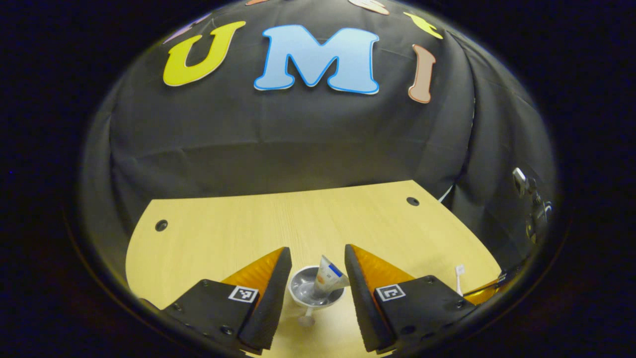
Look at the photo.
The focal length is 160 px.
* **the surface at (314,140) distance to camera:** 51.0 cm
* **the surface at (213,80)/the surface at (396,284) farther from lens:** the surface at (213,80)
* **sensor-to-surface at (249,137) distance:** 46.5 cm
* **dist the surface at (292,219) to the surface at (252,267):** 31.9 cm
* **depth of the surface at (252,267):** 9.8 cm
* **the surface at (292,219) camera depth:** 41.4 cm
